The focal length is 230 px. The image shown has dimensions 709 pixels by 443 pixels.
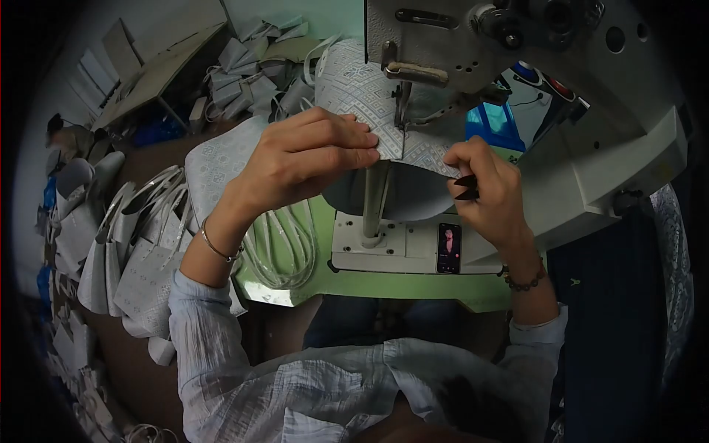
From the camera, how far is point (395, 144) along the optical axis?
0.19 meters

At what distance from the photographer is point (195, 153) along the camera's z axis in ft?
1.81

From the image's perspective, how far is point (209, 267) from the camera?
0.23 metres

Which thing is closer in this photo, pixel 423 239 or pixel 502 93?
pixel 502 93

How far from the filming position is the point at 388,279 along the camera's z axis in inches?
23.93

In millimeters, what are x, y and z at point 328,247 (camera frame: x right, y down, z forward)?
(-88, 75, 632)

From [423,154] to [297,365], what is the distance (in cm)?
28.3

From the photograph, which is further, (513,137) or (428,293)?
(513,137)

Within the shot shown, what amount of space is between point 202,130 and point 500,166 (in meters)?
2.64

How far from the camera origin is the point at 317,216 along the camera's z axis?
2.187 feet

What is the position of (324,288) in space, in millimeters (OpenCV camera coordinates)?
(-98, 188, 607)

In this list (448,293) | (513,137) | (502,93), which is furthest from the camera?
(513,137)

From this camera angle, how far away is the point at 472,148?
158 mm

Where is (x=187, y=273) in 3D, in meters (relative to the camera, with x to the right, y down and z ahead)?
(-0.230, 0.070, 0.232)

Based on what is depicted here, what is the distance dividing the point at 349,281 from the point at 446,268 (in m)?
0.27

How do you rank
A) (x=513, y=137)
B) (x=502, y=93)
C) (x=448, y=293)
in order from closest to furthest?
(x=502, y=93)
(x=448, y=293)
(x=513, y=137)

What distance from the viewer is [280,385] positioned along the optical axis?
199mm

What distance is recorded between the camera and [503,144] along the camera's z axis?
0.73 meters

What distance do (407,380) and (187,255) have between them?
32.9 cm

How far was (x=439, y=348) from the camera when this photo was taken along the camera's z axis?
0.35m

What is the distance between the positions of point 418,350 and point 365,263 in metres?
0.31

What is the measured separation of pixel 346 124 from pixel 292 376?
277 millimetres

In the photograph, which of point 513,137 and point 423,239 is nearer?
point 423,239
